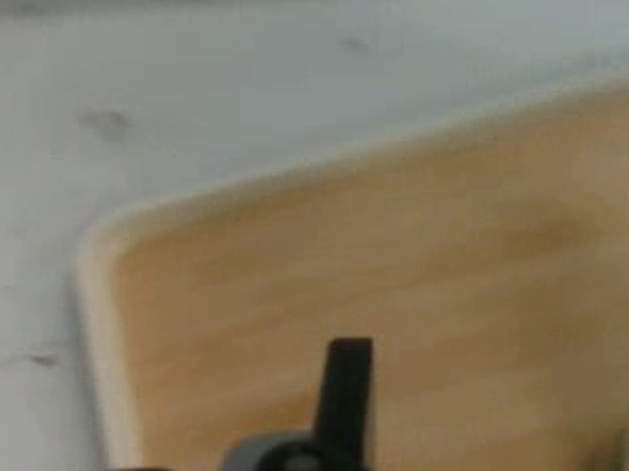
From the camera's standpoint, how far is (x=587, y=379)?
17.69 inches

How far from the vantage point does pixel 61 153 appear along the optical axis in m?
0.505

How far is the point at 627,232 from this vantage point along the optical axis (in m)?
0.459

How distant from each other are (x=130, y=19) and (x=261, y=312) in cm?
13.8

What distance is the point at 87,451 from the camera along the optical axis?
47.6 centimetres

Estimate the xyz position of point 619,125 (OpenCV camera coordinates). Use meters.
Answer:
(0.119, -0.043, 0.468)

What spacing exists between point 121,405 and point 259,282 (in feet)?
0.222

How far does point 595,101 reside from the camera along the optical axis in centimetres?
47.1

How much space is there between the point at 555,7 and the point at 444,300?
0.425 feet

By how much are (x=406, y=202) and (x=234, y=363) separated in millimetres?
90

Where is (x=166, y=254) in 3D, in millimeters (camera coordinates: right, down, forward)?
(-57, 7, 486)

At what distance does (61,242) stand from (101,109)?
0.056m

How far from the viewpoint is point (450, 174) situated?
475 mm

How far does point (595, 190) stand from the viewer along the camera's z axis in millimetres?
464

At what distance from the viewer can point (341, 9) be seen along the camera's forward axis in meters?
0.500

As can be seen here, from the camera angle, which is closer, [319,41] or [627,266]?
[627,266]

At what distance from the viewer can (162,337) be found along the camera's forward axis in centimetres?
48.0

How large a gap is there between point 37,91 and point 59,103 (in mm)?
11

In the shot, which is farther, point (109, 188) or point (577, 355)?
point (109, 188)

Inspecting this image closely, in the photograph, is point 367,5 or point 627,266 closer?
point 627,266

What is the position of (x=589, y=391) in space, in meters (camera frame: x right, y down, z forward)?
(0.102, 0.058, 0.448)
